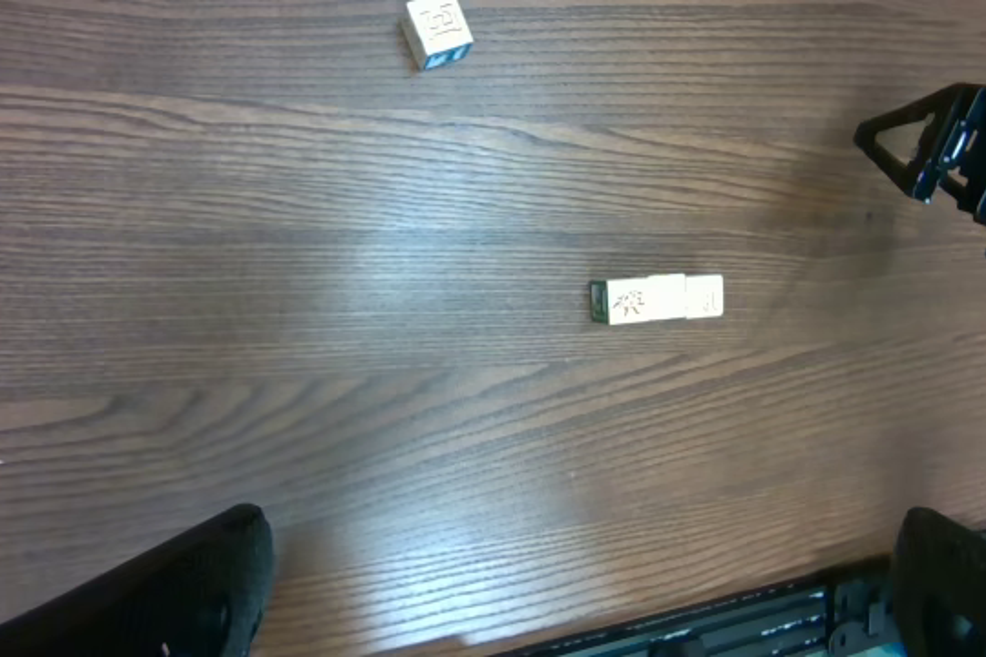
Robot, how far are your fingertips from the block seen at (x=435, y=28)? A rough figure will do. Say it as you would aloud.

three hundred twenty-six millimetres

